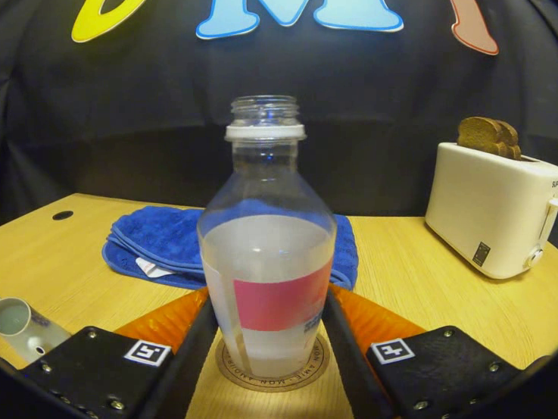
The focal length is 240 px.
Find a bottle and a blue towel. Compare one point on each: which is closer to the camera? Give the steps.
Bottle: at (265, 226), depth ≈ 9.3 cm
Blue towel: at (154, 233), depth ≈ 30.7 cm
Compare the depths: 9.3 < 30.7
Answer: bottle
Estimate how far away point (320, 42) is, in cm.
32.8
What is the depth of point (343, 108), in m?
0.357
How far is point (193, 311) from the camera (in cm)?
11.1
